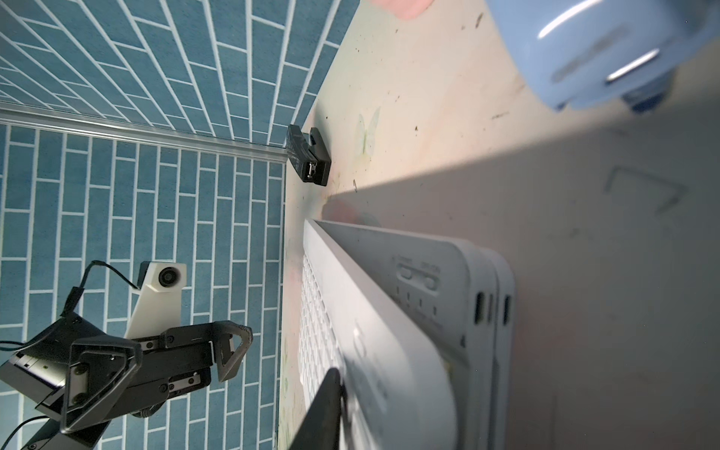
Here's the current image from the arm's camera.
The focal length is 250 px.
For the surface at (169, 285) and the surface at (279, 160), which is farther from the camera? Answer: The surface at (279, 160).
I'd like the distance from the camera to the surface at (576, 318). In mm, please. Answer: About 63 millimeters.
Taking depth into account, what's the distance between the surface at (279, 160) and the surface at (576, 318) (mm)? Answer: About 723 millimeters.
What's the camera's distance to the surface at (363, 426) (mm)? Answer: About 70 millimeters.
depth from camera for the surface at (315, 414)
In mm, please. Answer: About 71 millimeters.
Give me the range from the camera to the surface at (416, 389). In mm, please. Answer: About 51 millimeters.
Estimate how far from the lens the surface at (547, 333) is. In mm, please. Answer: About 70 millimeters.
